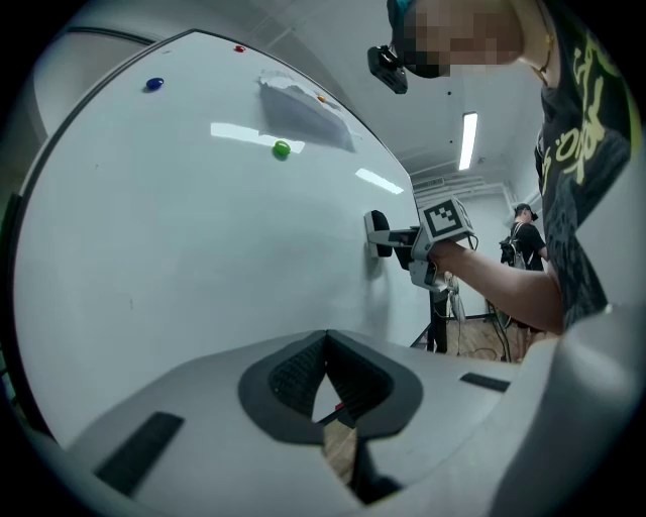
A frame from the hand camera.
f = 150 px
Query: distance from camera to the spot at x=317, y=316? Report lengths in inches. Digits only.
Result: 8.8
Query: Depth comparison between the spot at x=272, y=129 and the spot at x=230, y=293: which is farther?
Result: spot at x=272, y=129
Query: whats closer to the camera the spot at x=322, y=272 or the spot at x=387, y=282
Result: spot at x=322, y=272
